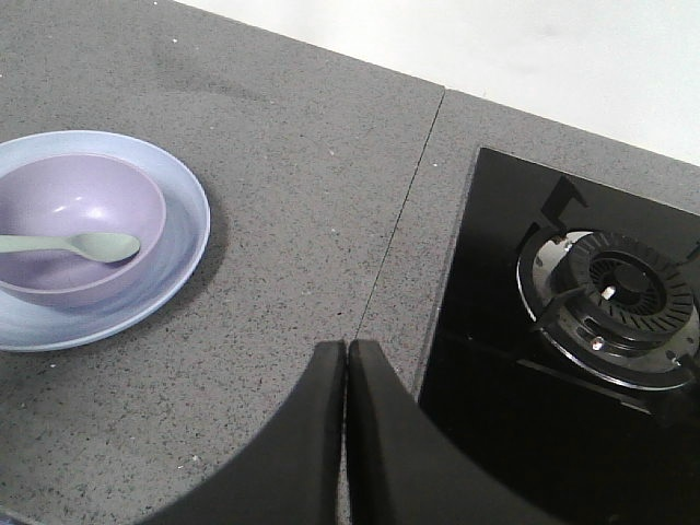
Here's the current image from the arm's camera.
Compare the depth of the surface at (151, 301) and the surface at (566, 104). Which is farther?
the surface at (566, 104)
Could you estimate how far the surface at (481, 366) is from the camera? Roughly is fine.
17 inches
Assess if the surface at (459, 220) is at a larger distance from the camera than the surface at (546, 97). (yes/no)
no
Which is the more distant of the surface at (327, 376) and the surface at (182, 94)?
the surface at (182, 94)
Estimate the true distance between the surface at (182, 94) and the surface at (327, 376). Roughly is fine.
22 inches
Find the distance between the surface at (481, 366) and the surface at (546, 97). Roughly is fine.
15 inches
